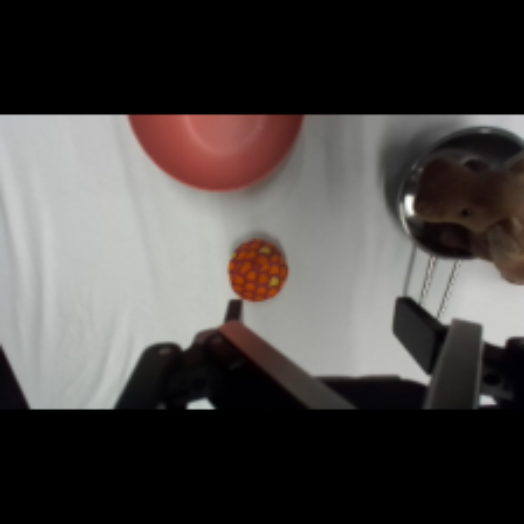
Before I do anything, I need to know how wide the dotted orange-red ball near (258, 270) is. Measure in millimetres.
66 millimetres
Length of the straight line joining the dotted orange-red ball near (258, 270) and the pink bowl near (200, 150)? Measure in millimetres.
155 millimetres
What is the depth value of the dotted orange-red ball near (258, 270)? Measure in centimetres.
32.4 centimetres
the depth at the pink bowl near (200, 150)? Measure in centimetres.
32.8 centimetres
